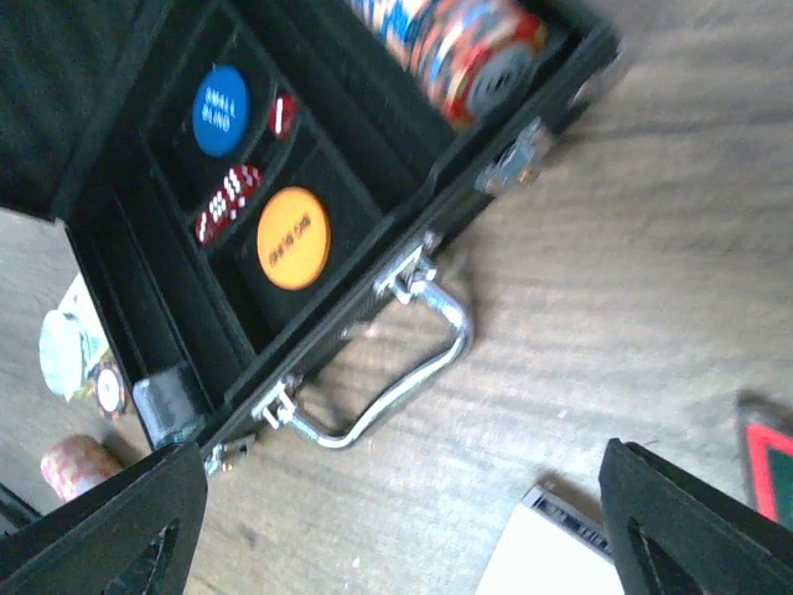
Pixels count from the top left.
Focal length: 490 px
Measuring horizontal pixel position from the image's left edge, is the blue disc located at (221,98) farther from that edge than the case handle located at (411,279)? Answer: no
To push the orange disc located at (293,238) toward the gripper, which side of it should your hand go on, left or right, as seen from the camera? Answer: left
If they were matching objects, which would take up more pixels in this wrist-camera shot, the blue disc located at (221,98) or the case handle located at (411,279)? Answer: the case handle
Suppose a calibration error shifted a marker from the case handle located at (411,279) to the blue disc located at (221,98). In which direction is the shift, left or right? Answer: left
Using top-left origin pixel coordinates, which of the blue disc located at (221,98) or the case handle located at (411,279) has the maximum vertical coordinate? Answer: the case handle
